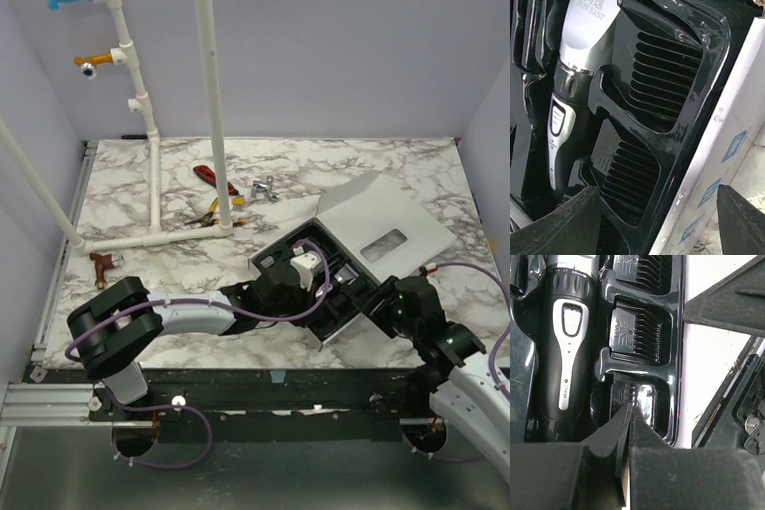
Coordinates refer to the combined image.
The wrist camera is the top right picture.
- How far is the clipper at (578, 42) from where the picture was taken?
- 0.192 meters
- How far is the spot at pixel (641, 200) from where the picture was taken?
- 0.188 meters
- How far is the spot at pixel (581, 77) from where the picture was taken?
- 0.196 meters
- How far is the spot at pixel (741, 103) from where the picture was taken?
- 0.138 meters
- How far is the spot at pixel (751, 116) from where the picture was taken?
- 0.155 meters
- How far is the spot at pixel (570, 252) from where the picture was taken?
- 0.104 meters
